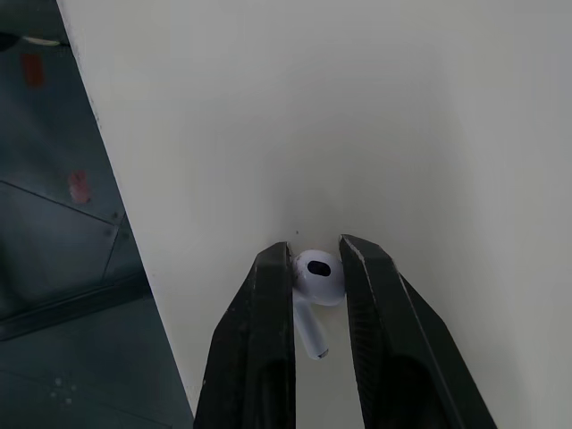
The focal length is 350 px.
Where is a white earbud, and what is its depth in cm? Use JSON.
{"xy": [318, 272], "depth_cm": 9.6}
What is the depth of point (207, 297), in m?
0.10
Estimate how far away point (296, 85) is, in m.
0.10
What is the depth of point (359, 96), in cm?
10.4
